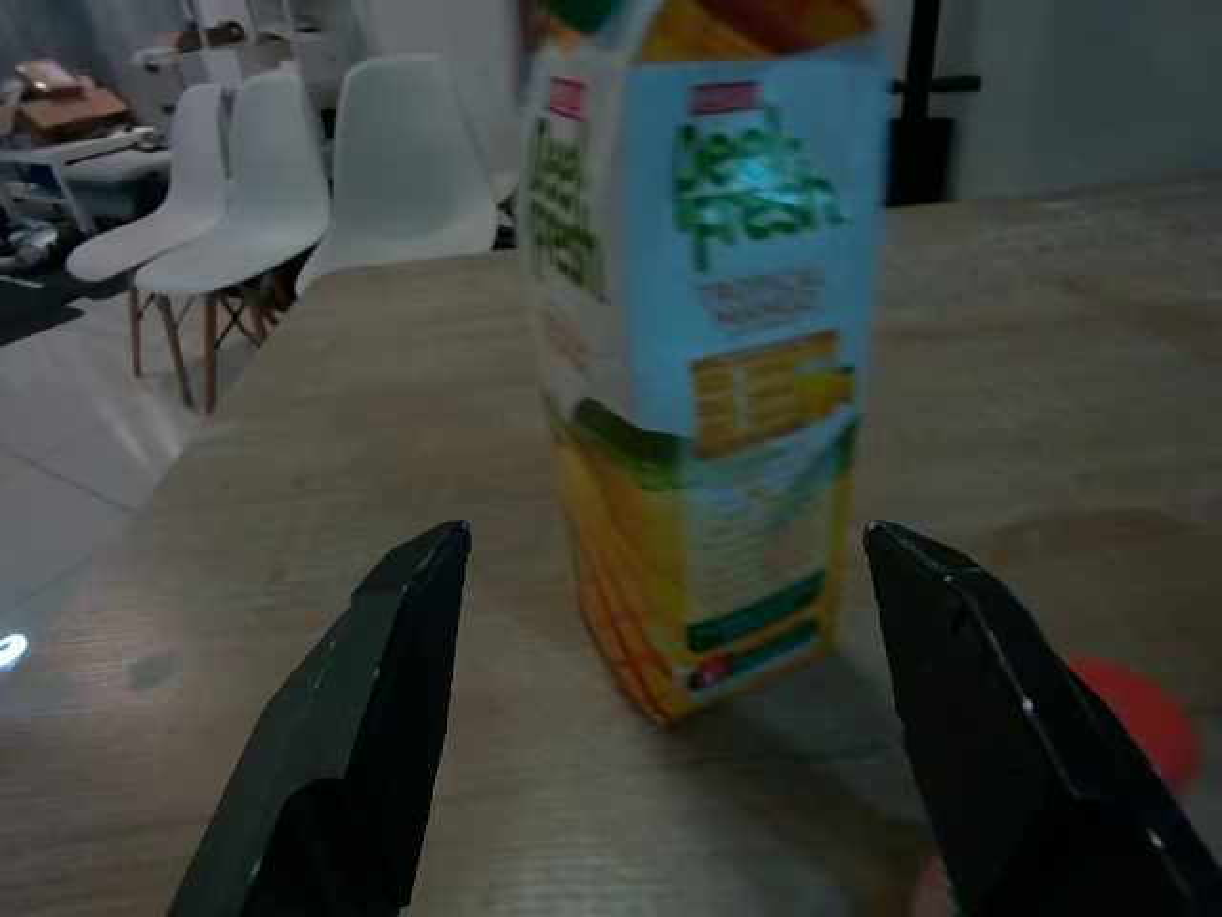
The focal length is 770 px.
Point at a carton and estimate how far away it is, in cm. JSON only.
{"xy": [711, 342], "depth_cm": 17.6}
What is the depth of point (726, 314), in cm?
17.3
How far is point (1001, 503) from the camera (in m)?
0.32
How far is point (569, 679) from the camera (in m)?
0.27
